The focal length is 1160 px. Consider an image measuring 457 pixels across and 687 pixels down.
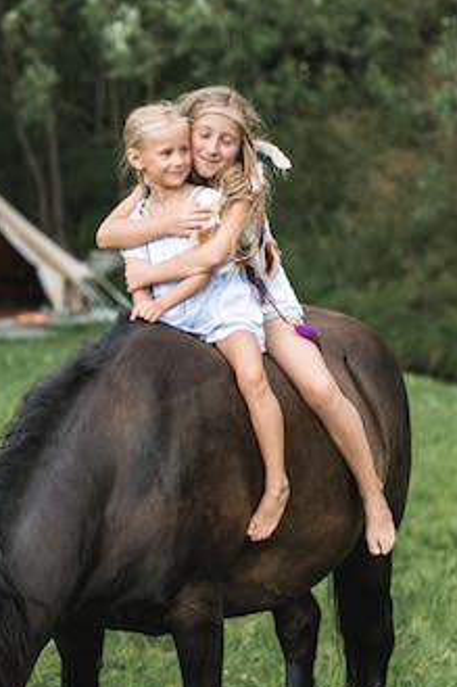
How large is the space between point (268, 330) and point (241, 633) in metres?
2.28

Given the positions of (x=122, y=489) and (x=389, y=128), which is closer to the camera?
(x=122, y=489)

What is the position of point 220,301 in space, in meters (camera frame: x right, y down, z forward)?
(-0.03, -0.13, 3.64)

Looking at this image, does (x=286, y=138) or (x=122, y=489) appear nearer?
(x=122, y=489)

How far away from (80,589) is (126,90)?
24281 mm

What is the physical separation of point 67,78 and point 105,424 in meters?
23.8

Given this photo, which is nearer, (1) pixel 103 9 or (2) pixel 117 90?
(1) pixel 103 9

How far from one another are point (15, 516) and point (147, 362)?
647mm

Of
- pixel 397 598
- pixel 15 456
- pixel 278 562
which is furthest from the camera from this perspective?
pixel 397 598

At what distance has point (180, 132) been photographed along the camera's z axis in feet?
11.9

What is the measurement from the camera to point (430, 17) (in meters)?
22.0

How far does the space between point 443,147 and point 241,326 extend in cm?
1729

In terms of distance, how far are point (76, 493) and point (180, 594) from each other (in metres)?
0.46

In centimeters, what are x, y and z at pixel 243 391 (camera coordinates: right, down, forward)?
(4, 15, 353)

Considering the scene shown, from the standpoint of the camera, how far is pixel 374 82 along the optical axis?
2182cm

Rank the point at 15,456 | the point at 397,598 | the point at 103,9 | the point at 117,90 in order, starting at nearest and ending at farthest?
the point at 15,456 < the point at 397,598 < the point at 103,9 < the point at 117,90

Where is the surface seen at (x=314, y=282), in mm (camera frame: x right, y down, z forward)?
(1620, -1144, 22215)

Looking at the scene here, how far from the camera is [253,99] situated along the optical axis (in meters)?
23.1

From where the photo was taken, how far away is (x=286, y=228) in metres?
23.7

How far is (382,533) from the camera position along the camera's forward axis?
4.04 meters

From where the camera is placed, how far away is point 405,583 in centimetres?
620

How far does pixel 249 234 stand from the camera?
371 centimetres

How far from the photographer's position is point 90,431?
128 inches
